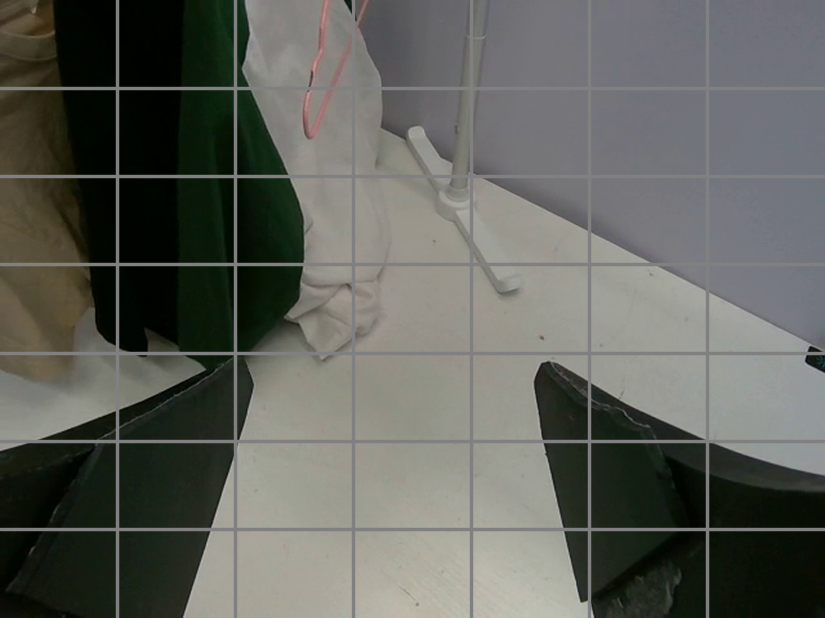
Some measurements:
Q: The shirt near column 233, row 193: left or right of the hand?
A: left
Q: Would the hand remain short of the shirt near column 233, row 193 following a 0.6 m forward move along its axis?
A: no
